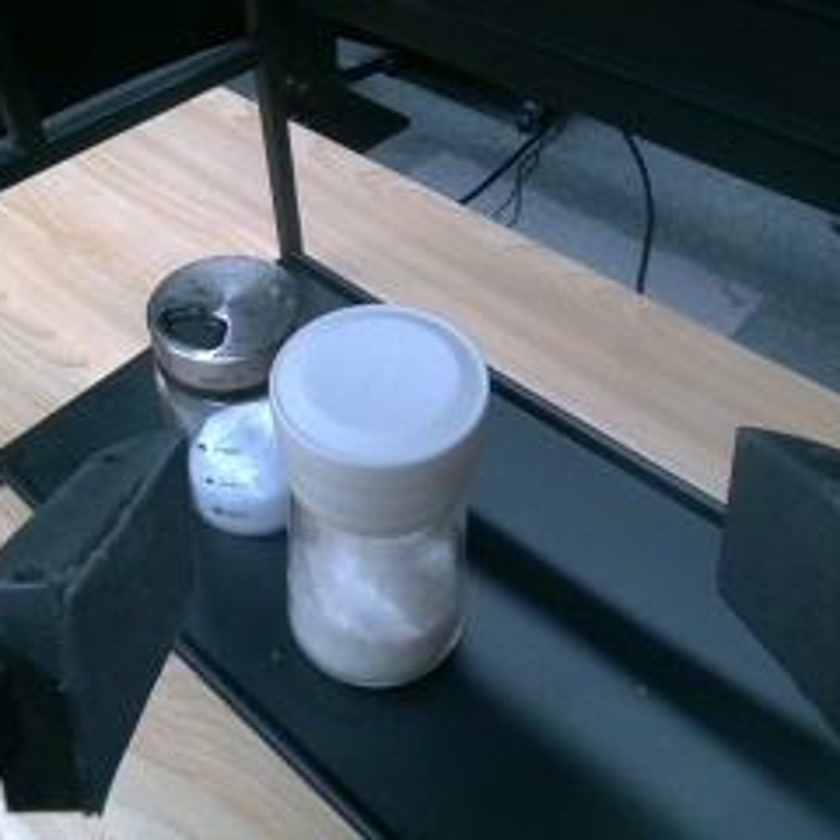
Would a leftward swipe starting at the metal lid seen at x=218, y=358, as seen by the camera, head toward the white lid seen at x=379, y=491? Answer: no
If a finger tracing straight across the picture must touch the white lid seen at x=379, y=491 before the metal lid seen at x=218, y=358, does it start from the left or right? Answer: right
